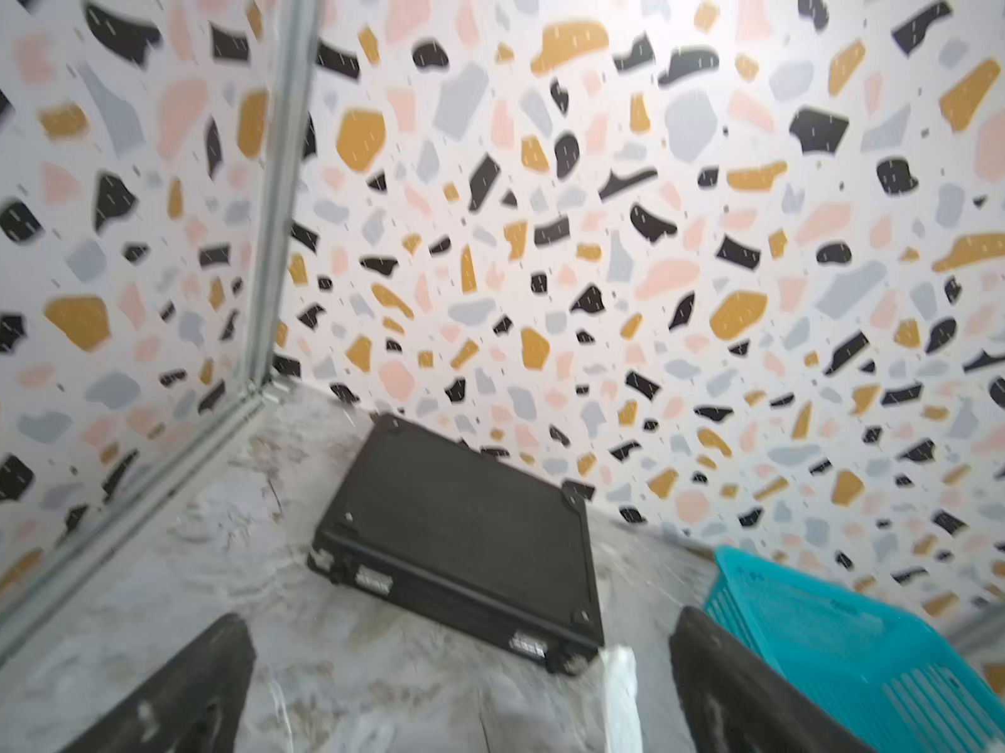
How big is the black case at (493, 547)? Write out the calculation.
True size: about 27.7 cm
Edge pixels: (341, 485), (596, 590)
Apparent size = sqrt((596 - 341)^2 + (590 - 485)^2) = 276 px
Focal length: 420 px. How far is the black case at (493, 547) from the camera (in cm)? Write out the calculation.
Depth = focal length * true size / apparent size = 420 * 27.7 / 276 = 42.2 cm
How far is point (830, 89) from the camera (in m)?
0.402
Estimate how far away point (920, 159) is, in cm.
41.9
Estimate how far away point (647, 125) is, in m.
0.430
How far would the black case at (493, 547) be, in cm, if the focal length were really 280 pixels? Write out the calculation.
Depth = focal length * true size / apparent size = 280 * 27.7 / 276 = 28.1 cm
